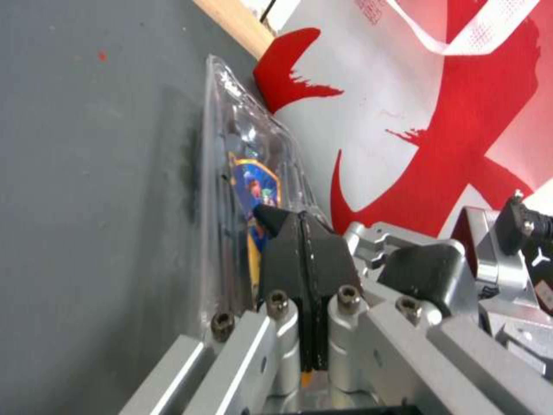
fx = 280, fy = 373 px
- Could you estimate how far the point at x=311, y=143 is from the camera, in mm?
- 328 millimetres.
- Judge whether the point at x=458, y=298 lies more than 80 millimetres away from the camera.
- Yes.
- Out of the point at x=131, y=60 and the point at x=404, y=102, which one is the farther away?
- The point at x=404, y=102.
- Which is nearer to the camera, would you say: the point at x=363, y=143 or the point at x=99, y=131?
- The point at x=99, y=131.
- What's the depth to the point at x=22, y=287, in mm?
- 97 millimetres.
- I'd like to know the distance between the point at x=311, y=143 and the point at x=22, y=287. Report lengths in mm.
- 276 millimetres.
